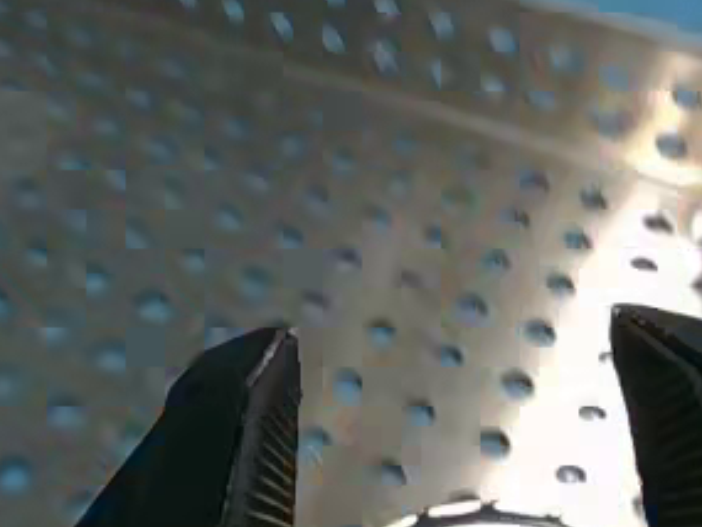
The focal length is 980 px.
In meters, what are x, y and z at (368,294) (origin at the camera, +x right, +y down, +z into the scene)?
(0.004, 0.006, 0.201)

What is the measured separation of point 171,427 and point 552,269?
0.139 m

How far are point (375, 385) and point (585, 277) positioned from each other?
53 millimetres

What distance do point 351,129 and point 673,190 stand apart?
77mm

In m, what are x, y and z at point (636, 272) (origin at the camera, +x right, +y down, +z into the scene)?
(0.061, 0.002, 0.208)

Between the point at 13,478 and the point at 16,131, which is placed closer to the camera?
the point at 13,478

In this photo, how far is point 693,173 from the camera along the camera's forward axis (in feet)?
0.734

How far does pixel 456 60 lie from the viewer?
23.3cm

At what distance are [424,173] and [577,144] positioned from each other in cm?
3.8

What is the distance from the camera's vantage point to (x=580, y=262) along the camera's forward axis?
0.687ft

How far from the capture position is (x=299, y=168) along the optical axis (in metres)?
0.225

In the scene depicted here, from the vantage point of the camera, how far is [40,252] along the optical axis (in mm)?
207

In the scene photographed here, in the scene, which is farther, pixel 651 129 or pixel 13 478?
pixel 651 129

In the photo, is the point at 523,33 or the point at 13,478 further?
the point at 523,33

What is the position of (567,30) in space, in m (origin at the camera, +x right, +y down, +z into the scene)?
(0.050, -0.053, 0.220)

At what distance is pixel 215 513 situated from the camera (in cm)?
7.2

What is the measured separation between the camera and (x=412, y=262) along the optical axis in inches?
8.18

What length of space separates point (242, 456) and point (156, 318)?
122 mm

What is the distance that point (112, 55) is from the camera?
0.819 ft

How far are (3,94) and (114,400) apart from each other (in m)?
0.096

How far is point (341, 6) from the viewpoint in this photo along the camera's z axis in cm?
23.7
